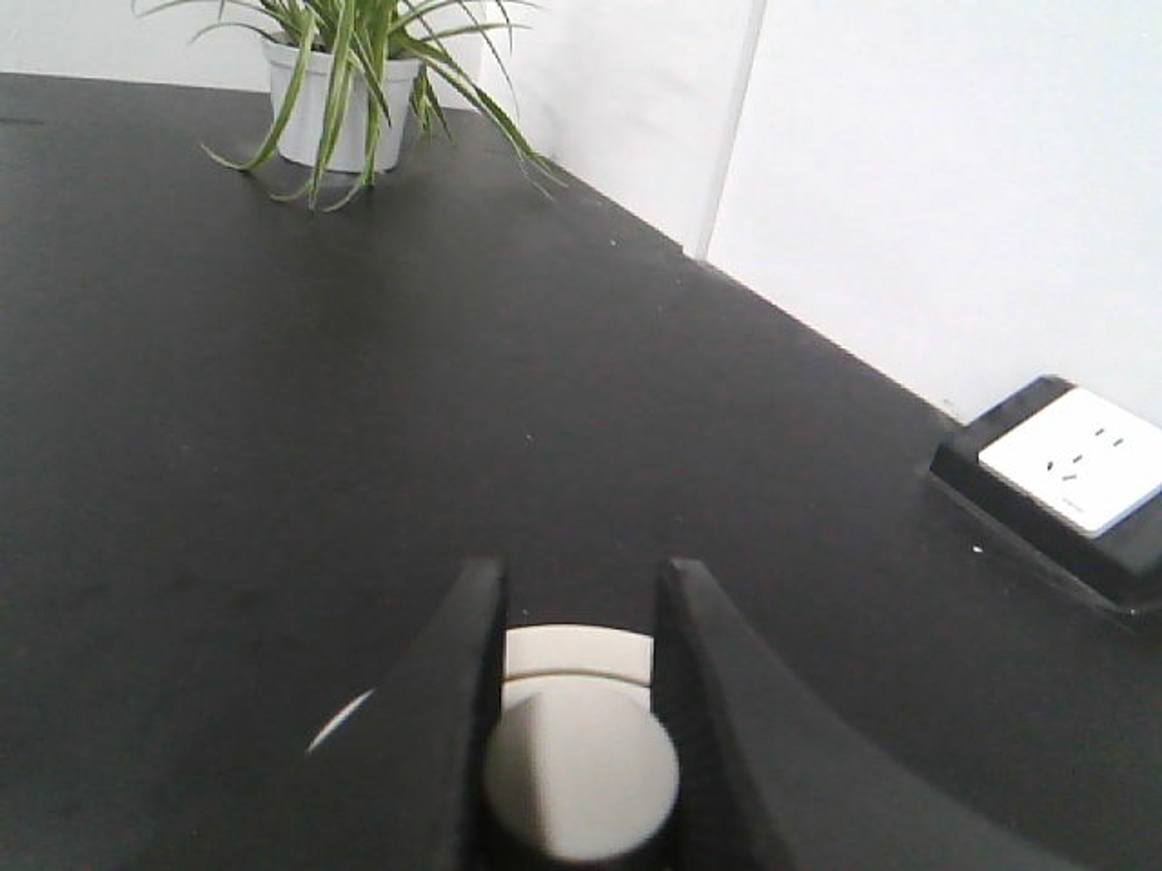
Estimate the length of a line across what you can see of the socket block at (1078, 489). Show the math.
Physical size ≈ 10.5 cm
Edges: (1033, 546), (1136, 417)
Apparent size = √((1136 - 1033)² + (546 - 417)²) = 165 px
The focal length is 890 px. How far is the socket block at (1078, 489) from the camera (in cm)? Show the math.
Depth = focal length × physical size / apparent size = 890 × 10.5 / 165 = 56.6 cm
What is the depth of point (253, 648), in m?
0.372
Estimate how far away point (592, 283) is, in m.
0.837
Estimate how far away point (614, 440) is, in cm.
57.9
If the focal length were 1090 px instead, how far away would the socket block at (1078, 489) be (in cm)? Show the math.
Depth = focal length × physical size / apparent size = 1090 × 10.5 / 165 = 69.4 cm
